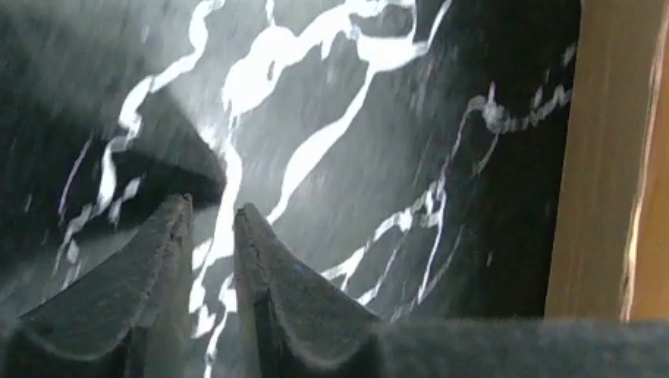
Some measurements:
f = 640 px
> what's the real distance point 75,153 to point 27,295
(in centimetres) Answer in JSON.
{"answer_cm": 3.8}
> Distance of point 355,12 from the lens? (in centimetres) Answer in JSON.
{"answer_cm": 14.9}
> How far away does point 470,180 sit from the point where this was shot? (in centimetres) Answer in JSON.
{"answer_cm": 19.4}
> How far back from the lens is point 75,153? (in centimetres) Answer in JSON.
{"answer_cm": 13.0}
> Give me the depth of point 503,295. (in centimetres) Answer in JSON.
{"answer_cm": 22.8}
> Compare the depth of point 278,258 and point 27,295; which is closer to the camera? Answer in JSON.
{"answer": "point 278,258"}
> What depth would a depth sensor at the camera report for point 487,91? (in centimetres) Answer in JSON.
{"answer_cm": 18.1}
